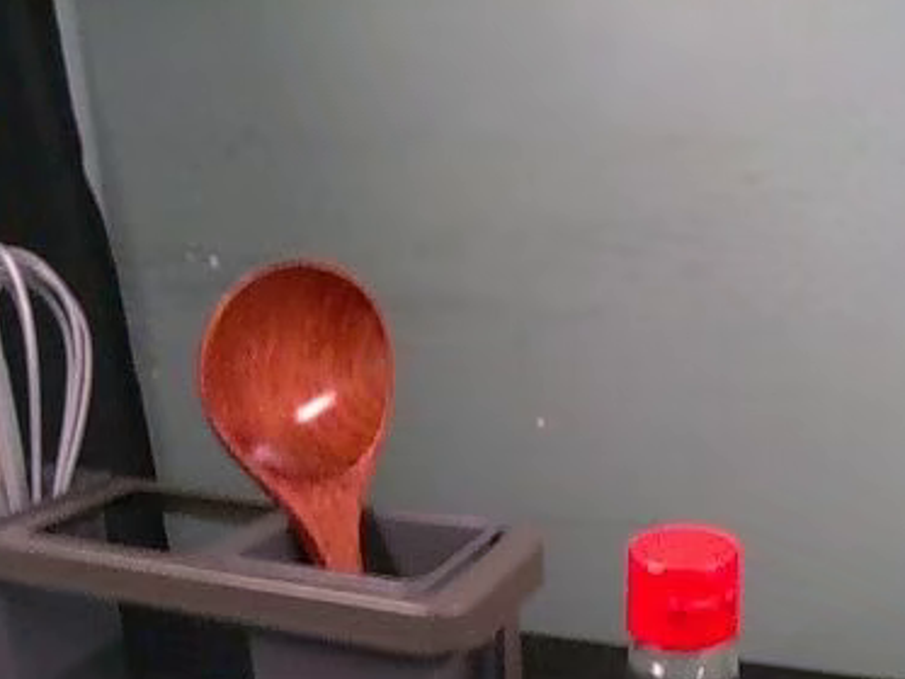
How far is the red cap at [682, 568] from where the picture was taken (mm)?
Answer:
228mm
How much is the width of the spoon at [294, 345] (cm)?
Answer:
5.5cm
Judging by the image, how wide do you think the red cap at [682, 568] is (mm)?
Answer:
27mm
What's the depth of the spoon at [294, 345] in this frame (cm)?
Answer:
28.6cm
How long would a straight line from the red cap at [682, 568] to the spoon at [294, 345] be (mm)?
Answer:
138mm
